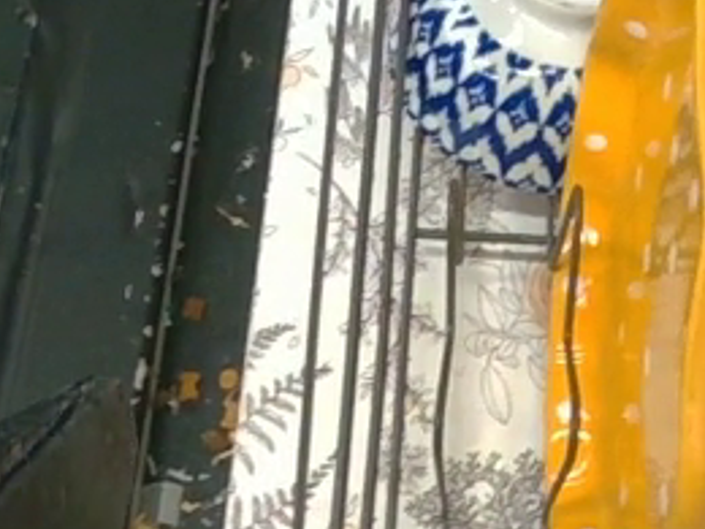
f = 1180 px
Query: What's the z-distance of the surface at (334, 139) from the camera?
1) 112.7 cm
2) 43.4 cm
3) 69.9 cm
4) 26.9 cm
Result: 2
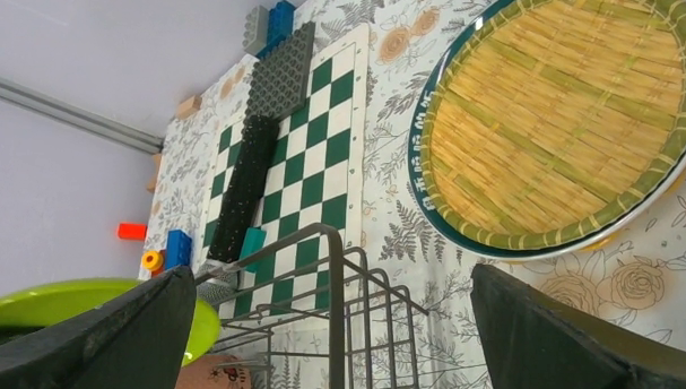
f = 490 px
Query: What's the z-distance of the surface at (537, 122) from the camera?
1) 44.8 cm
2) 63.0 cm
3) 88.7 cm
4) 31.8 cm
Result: 4
